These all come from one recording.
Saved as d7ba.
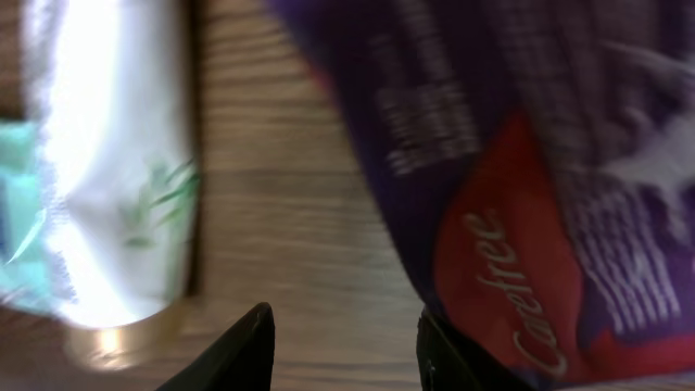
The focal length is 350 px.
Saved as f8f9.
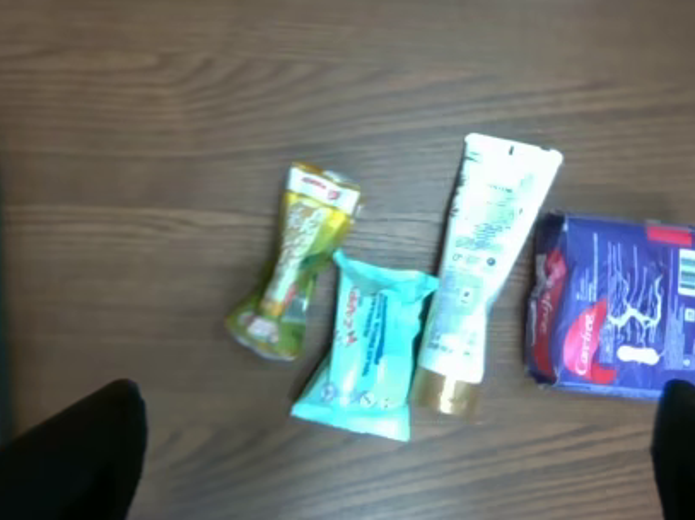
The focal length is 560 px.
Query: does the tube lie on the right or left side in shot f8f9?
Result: right
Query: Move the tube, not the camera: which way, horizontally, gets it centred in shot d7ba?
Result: right
